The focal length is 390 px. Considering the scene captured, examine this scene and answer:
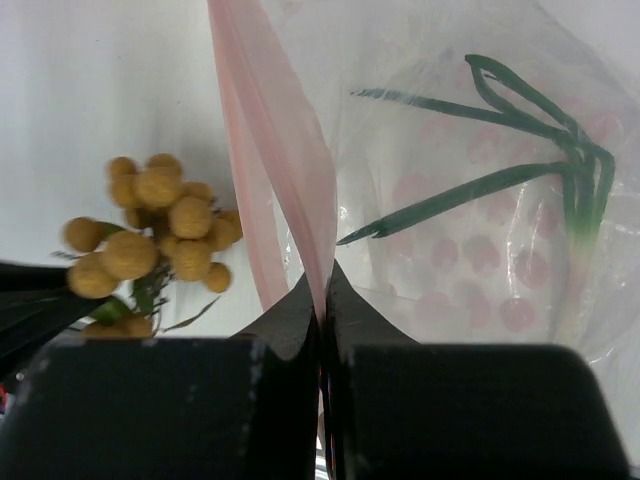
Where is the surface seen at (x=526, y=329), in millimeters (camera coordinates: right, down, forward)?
(189, 87, 335)

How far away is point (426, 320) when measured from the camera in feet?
1.152

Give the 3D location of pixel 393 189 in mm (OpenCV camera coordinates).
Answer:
(73, -40, 358)

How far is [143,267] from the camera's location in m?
0.240

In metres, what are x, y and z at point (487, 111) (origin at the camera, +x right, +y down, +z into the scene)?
(0.154, -0.107, 0.338)

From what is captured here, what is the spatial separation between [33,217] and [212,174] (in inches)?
8.31

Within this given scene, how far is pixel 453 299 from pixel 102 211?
0.357m

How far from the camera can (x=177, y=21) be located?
357 mm

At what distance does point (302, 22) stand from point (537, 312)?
333 millimetres

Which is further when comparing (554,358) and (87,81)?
(87,81)

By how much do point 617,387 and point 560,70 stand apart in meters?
0.276

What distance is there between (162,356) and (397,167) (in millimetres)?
339

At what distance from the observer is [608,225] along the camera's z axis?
1.055 ft

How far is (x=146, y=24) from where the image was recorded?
363 millimetres

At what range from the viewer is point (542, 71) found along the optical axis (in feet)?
1.055

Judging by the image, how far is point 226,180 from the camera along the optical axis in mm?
365

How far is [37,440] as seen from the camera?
3.4 centimetres

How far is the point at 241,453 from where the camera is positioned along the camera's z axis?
3.4 centimetres

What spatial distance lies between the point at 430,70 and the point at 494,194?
0.126m

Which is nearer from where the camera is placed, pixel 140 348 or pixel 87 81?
pixel 140 348

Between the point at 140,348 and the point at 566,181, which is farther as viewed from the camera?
the point at 566,181
